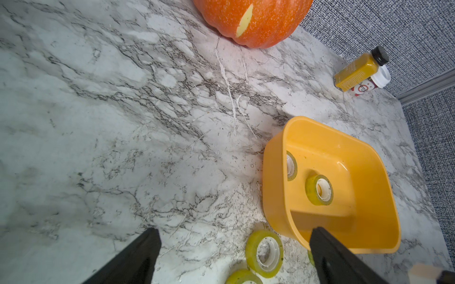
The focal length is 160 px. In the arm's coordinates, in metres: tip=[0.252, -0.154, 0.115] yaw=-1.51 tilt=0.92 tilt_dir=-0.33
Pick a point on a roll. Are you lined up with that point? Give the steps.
Roll: at (266, 266)
Spot straight below the gripper: (191, 221)
Gap right in the picture ≈ 0.091 m
Gap up in the picture ≈ -0.049 m
Picture right, in the arm's axes = (cos(yaw), sin(yaw)) = (cos(-1.51), sin(-1.51)) = (0.061, -0.998)
Picture up, in the arm's axes = (-sin(yaw), cos(yaw)) = (0.998, 0.061)
Move = gap right · picture right + gap up · picture up = 0.091 · (0.061, -0.998) + (-0.049) · (0.998, 0.061) = (-0.043, -0.094) m
Target = tip + move = (0.252, -0.154) + (-0.043, -0.094) = (0.209, -0.248) m
Distance to move = √((-0.043)² + (-0.094)²) = 0.103 m
Lined up (within 0.02 m)? 0.103 ≥ 0.02, so no
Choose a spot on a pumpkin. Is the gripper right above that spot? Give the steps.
Pumpkin: at (258, 23)
Spot straight below the gripper: (191, 221)
Gap right in the picture ≈ 0.058 m
Gap up in the picture ≈ 0.252 m
Picture right, in the arm's axes = (cos(yaw), sin(yaw)) = (cos(-1.51), sin(-1.51)) = (0.061, -0.998)
Picture up, in the arm's axes = (-sin(yaw), cos(yaw)) = (0.998, 0.061)
Move = gap right · picture right + gap up · picture up = 0.058 · (0.061, -0.998) + 0.252 · (0.998, 0.061) = (0.255, -0.043) m
Target = tip + move = (0.252, -0.154) + (0.255, -0.043) = (0.507, -0.197) m
Distance to move = √(0.255² + (-0.043)²) = 0.259 m
Lined up (within 0.02 m)? 0.259 ≥ 0.02, so no
